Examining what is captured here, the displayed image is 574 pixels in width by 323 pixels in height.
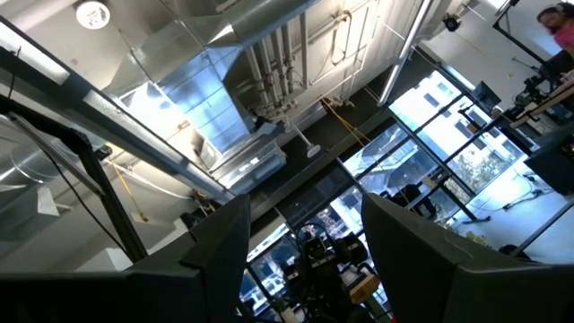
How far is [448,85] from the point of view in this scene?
476.4 centimetres

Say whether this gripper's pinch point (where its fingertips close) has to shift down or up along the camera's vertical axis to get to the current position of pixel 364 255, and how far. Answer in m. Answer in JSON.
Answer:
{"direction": "down", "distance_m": 0.179}

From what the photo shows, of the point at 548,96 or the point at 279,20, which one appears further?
the point at 548,96

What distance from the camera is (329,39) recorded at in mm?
3676

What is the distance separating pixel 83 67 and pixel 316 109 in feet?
10.54

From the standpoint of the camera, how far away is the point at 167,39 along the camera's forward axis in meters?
2.33

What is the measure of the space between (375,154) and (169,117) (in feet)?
10.48

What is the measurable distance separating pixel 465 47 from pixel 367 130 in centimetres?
197.4

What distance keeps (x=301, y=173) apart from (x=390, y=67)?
2403 millimetres

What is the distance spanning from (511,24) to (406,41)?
142.6 centimetres

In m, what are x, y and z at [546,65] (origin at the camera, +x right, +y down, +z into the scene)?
(3.345, -1.223, 3.713)

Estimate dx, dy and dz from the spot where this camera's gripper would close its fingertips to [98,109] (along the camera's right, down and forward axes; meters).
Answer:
(-1.158, -0.338, 1.663)

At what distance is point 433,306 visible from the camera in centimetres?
6.5

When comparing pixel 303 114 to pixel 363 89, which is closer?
pixel 303 114

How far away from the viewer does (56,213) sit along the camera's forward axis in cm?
296.8

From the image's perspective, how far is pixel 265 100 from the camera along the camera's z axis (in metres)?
3.83

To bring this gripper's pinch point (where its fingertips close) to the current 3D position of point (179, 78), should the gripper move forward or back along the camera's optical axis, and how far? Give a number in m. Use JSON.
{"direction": "forward", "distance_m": 2.213}

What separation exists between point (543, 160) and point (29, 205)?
5.37 metres

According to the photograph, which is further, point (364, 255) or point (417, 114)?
point (417, 114)

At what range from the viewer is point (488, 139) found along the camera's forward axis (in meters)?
4.25

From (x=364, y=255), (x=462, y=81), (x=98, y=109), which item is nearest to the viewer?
(x=364, y=255)

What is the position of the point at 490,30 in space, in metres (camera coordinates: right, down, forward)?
(3.034, -1.937, 4.295)

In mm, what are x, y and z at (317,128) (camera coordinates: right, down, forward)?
(543, -555, 4981)

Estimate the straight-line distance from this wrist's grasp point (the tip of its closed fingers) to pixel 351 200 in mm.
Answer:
4546

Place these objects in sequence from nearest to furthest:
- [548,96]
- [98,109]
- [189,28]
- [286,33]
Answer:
[98,109]
[189,28]
[286,33]
[548,96]

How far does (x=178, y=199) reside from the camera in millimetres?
4060

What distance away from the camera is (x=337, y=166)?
4.74 m
